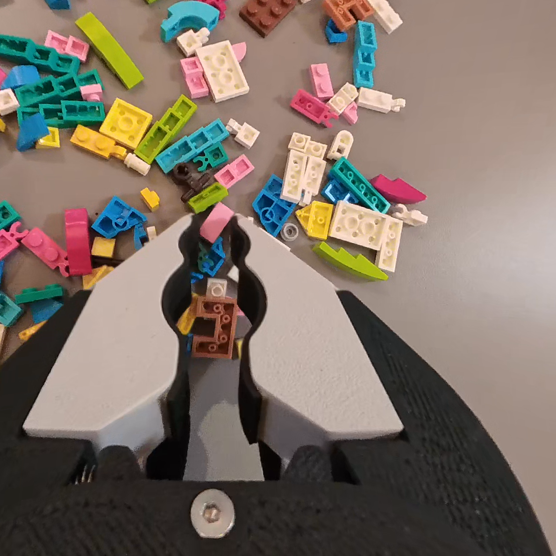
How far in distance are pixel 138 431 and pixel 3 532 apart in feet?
0.079

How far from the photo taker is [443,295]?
191mm

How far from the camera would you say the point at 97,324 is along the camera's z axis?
8.1 centimetres

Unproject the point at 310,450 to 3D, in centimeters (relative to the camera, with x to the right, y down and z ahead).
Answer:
(0.4, 2.7, 6.4)

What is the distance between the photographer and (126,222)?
13.9cm

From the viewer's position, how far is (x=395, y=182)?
17.6cm

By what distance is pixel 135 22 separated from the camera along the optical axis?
148mm

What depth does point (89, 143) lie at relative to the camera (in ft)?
0.446

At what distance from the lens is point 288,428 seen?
7.1 cm

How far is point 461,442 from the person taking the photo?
7.0cm

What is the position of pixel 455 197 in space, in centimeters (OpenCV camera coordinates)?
(8.2, -4.0, 19.6)

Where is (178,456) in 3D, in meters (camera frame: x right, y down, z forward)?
(-0.040, 0.068, 0.145)

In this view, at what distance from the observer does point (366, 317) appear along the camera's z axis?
0.306 ft
